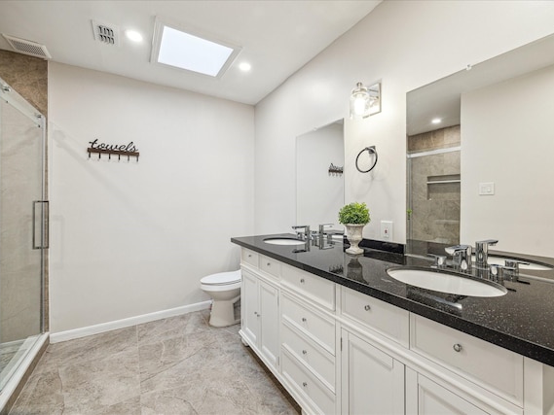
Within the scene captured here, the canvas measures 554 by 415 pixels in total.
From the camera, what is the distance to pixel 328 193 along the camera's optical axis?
2250 millimetres

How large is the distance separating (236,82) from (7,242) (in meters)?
2.29

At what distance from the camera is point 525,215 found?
3.65ft

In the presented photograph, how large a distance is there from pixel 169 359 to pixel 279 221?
5.16 feet

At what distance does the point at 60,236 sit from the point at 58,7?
1798mm

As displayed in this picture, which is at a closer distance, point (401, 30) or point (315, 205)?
point (401, 30)

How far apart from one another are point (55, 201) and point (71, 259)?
1.77ft

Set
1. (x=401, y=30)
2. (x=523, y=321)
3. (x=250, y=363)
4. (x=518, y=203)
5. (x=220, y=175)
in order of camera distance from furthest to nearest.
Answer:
(x=220, y=175) > (x=250, y=363) > (x=401, y=30) > (x=518, y=203) > (x=523, y=321)

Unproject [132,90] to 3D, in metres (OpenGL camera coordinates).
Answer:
(-1.46, 1.19, -2.73)

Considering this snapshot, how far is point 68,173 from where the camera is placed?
8.11 ft

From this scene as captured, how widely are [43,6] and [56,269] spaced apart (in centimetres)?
204

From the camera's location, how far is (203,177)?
3.10m

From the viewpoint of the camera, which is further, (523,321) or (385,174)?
(385,174)

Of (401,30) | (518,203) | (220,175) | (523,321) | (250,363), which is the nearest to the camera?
(523,321)

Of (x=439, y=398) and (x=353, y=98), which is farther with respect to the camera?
(x=353, y=98)

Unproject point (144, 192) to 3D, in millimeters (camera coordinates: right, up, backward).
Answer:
(-1376, 152, -2794)

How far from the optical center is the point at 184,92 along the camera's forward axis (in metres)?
2.97

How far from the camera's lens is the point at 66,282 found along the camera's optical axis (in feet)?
8.08

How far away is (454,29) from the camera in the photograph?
4.46 feet

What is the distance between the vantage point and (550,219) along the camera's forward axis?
3.44 ft

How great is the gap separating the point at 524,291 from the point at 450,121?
868 millimetres

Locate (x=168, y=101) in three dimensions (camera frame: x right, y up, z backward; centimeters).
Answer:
(-116, 115, -289)

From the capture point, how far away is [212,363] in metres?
2.04
